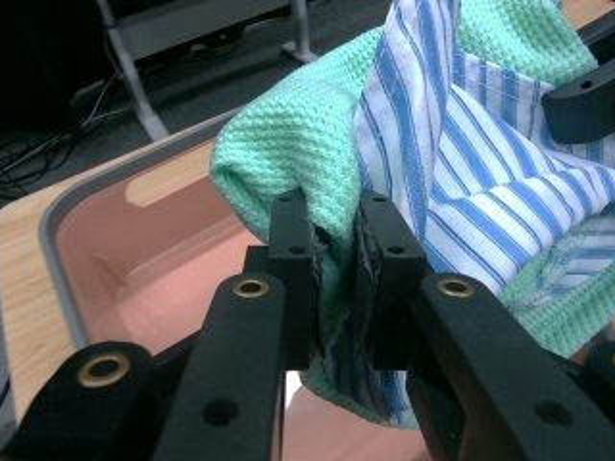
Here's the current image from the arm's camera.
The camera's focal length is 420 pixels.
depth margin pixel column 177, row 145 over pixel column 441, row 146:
16.1 cm
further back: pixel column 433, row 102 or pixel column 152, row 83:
pixel column 152, row 83
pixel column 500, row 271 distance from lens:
11.6 cm
